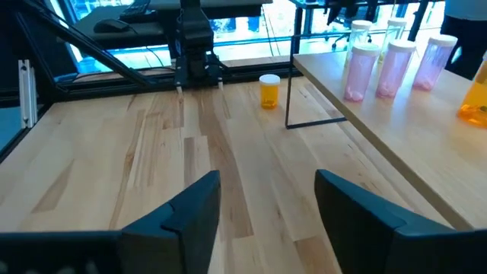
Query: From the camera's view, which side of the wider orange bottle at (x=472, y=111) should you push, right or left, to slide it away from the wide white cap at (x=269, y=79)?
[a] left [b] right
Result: a
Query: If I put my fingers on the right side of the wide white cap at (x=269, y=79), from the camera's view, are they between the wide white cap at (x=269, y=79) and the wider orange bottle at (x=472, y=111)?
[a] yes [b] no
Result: a
